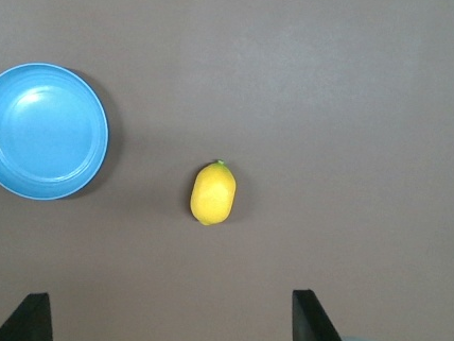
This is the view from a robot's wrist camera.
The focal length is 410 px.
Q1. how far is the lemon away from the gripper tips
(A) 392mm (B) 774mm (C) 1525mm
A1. (A) 392mm

